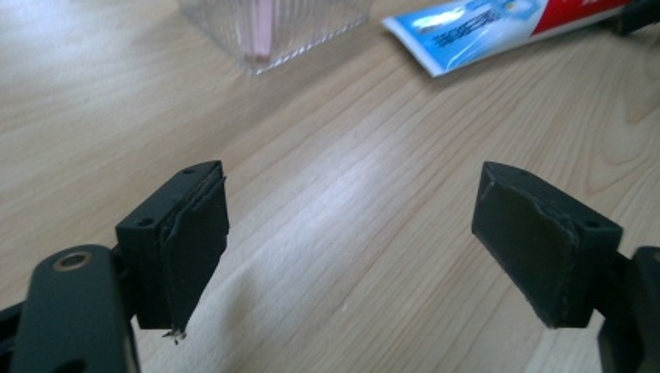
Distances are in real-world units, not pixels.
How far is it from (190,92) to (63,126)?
0.196 feet

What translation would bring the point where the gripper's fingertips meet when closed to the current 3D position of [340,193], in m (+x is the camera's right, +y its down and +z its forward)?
(0.000, 0.008, 0.049)

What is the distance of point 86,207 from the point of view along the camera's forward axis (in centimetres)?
14.0

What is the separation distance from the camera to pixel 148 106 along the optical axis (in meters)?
0.169

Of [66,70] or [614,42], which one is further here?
[614,42]

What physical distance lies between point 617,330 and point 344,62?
0.582 ft

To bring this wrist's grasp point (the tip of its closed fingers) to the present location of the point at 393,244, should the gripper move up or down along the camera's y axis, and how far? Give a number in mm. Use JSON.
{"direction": "down", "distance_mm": 30}

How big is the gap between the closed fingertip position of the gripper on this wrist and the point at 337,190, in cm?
5.0

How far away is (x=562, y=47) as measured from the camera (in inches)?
9.23

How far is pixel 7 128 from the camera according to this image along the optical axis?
15.4 centimetres

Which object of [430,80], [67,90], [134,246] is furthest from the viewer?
[430,80]

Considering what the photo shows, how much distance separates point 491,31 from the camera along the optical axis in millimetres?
203

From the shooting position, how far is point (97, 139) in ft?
0.513

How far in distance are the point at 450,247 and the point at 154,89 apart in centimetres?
16.6

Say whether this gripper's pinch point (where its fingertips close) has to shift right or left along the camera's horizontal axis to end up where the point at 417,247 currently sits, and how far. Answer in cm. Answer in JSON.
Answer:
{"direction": "right", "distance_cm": 3.4}

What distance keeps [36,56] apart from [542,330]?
276 millimetres

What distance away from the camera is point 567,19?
21.7cm

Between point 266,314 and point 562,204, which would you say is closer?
point 562,204

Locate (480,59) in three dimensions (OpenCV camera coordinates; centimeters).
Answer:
(9.7, -8.2, 21.7)

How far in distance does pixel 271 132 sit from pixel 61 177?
9.3 cm

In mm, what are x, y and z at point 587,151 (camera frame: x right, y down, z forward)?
(144, -20, 187)

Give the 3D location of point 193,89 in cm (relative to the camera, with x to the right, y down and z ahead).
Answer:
(-7.2, -5.2, 17.8)

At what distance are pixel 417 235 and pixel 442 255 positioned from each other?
14 millimetres

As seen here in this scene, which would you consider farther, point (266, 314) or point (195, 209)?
point (266, 314)

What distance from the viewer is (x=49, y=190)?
142 millimetres

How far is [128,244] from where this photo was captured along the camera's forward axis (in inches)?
2.52

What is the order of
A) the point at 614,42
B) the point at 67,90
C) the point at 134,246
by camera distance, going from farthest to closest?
the point at 614,42 > the point at 67,90 > the point at 134,246
